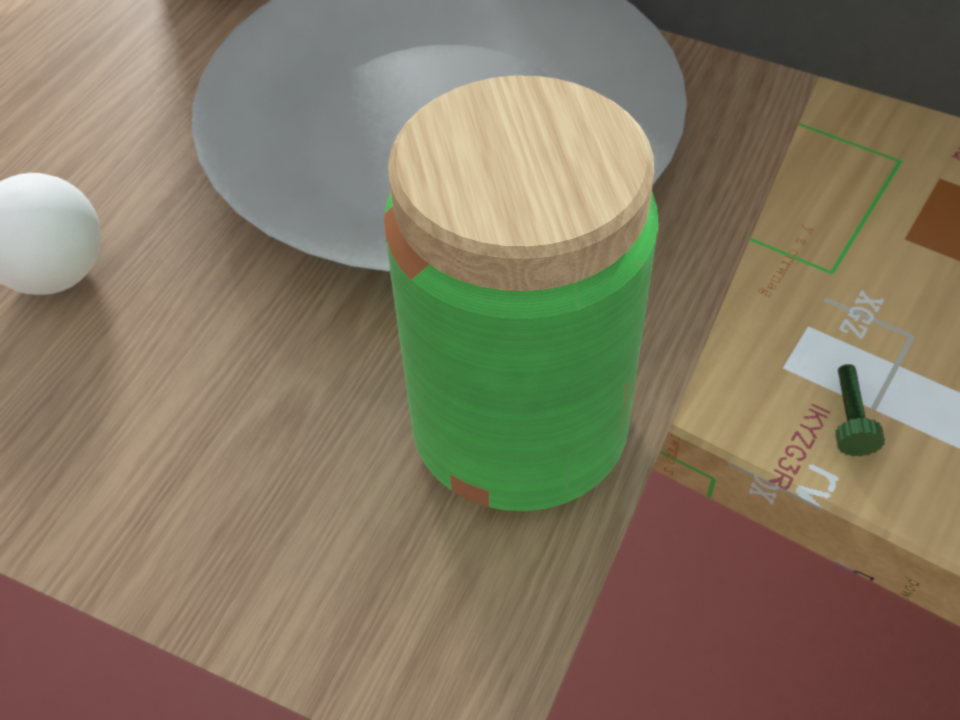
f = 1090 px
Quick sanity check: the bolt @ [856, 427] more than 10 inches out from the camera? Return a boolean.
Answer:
true
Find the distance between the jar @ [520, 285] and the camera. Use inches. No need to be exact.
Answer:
about 10 inches
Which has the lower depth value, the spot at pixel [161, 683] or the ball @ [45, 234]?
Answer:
the ball @ [45, 234]
